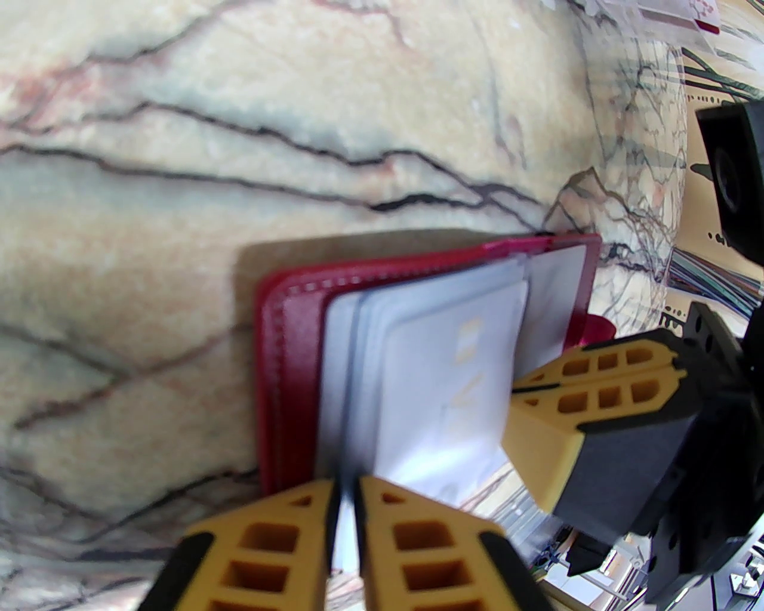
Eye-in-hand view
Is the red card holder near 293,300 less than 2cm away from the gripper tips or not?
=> nope
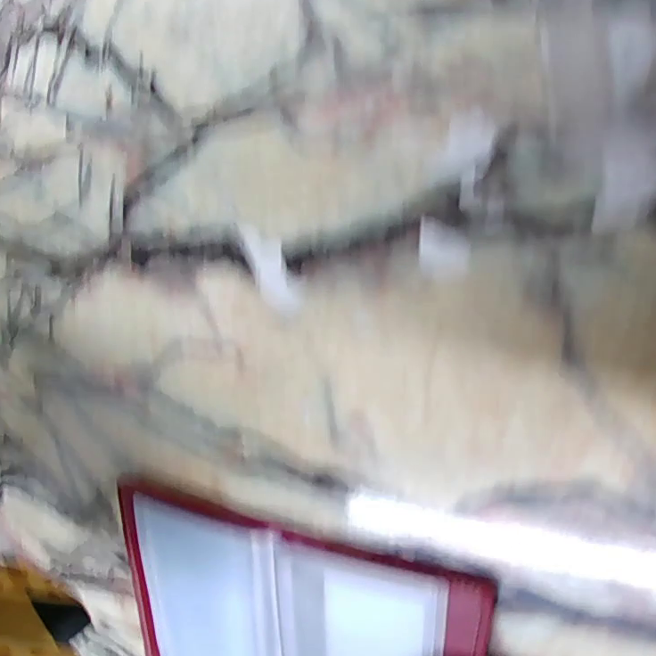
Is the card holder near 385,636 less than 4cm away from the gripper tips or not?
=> nope
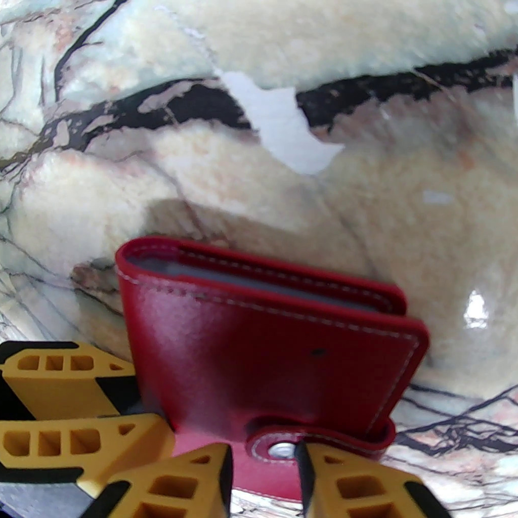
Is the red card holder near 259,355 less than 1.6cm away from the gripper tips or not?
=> nope
